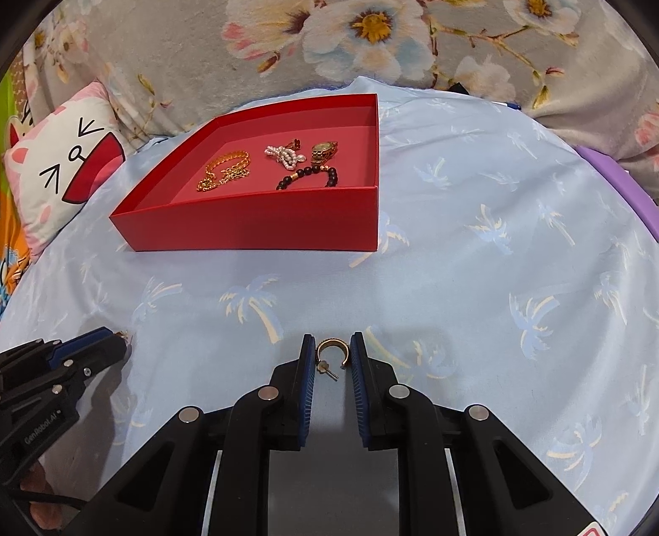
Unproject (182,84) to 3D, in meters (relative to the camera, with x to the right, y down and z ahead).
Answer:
(-0.308, -0.390, 0.381)

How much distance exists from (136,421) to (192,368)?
0.182ft

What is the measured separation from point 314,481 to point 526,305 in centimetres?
15.2

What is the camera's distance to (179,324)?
15.0cm

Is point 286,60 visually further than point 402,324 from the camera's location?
Yes

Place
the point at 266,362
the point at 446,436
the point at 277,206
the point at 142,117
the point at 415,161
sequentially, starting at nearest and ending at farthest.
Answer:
the point at 446,436
the point at 266,362
the point at 277,206
the point at 415,161
the point at 142,117

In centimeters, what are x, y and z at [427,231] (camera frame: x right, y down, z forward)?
(7.0, -2.6, 17.6)

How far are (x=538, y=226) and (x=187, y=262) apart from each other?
0.295 meters

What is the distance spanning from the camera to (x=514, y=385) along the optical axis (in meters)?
0.097

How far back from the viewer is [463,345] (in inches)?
4.68

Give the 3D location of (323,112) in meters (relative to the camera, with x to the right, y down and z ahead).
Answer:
(-0.008, -0.212, 0.309)

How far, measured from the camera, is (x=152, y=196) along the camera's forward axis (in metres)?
0.233

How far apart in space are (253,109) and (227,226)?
9.85 inches

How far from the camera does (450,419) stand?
0.066m

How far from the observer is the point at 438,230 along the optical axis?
17.5 cm

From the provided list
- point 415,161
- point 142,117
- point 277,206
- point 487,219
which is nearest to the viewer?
point 277,206

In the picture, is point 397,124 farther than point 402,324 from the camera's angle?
Yes

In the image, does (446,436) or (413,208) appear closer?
(446,436)

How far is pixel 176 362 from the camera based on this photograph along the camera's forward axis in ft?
0.429

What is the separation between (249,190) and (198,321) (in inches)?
5.74

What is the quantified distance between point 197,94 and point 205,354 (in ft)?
1.790

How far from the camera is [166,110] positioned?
0.430 metres

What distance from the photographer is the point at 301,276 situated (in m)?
0.164
